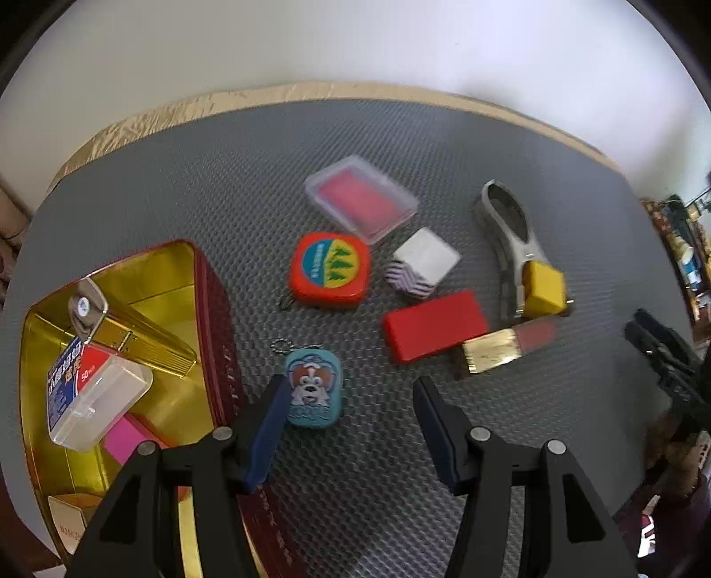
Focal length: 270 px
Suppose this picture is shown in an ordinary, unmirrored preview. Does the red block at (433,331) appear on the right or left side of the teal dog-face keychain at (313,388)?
Right.
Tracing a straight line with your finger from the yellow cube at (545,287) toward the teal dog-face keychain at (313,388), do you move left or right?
Left.
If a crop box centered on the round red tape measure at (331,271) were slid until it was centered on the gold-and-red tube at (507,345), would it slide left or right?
Right.
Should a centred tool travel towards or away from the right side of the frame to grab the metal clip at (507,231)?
Towards.
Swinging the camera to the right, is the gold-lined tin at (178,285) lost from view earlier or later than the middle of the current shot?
Earlier.
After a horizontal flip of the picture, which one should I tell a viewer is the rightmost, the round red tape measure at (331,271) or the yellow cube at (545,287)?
The round red tape measure.
